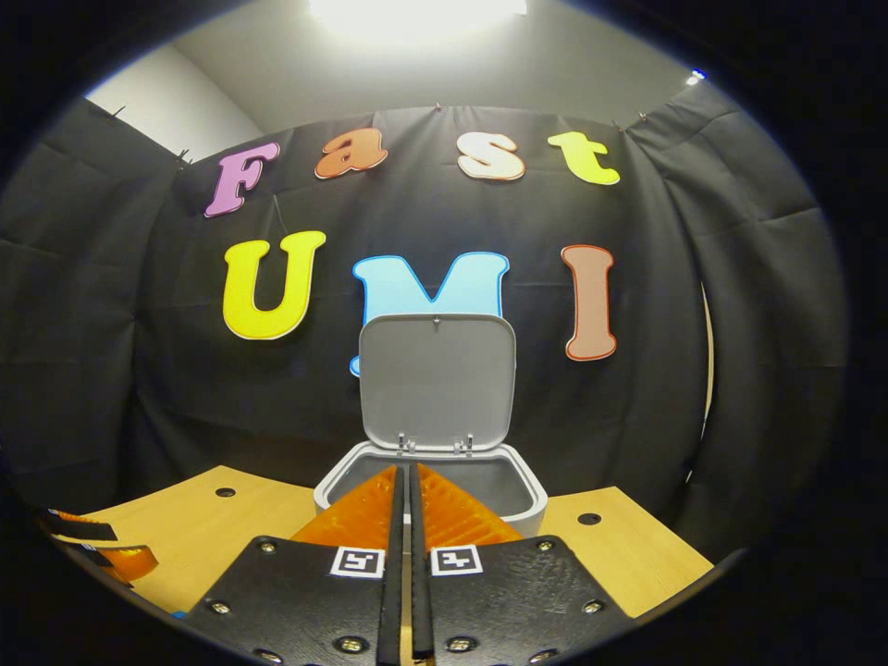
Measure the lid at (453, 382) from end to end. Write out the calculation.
True size ≈ 19.1 cm
Endpoints: (361, 382), (513, 382)
Apparent size = 513 − 361 = 152 px
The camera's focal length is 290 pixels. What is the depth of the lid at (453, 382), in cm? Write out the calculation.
Depth = focal length × true size ÷ apparent size = 290 × 19.1 ÷ 152 = 36.4 cm
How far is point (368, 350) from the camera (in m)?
0.353
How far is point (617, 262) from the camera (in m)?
0.564
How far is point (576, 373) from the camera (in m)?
0.584
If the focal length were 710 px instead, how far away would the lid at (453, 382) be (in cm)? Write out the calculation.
Depth = focal length × true size ÷ apparent size = 710 × 19.1 ÷ 152 = 89.2 cm
